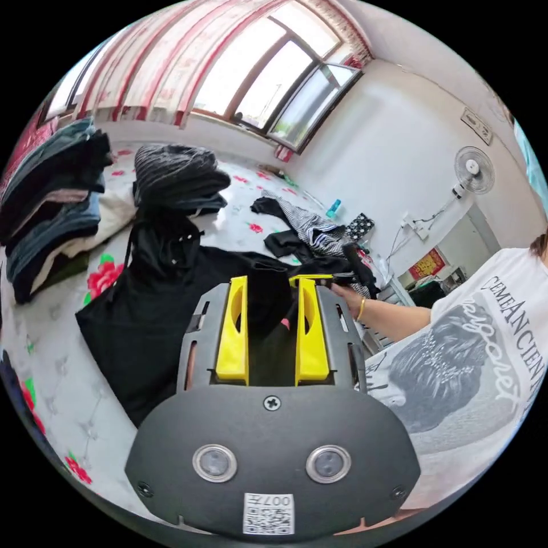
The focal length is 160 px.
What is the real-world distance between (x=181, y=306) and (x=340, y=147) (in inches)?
100.84

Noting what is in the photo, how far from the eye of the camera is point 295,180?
7.615ft

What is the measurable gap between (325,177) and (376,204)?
32.64 inches

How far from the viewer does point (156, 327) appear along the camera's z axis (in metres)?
0.32

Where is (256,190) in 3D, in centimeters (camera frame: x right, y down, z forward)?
(-18.4, -79.2, 132.6)

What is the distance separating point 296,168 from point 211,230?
89.22 inches

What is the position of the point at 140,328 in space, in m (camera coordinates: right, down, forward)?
(-0.330, 0.121, 0.294)

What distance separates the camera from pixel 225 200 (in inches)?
28.18

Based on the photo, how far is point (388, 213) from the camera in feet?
5.41

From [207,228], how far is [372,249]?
207.2cm

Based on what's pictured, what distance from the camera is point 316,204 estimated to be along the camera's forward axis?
2.10 meters

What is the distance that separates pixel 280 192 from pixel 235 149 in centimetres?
87.4

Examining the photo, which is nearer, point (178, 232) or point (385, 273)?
point (178, 232)

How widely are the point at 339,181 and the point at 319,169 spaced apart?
0.37 metres

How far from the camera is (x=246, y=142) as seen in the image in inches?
63.41

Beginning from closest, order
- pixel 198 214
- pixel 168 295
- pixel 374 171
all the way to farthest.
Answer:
pixel 168 295, pixel 198 214, pixel 374 171

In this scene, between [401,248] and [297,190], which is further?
[297,190]

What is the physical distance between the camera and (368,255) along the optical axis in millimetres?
1899

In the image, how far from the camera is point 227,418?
0.135 feet

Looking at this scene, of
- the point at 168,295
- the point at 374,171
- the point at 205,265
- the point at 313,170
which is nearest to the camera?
the point at 168,295

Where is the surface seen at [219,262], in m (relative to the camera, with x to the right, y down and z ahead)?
(-0.207, -0.059, 0.563)

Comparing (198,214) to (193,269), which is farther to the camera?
(198,214)

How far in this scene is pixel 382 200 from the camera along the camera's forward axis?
1.64 m
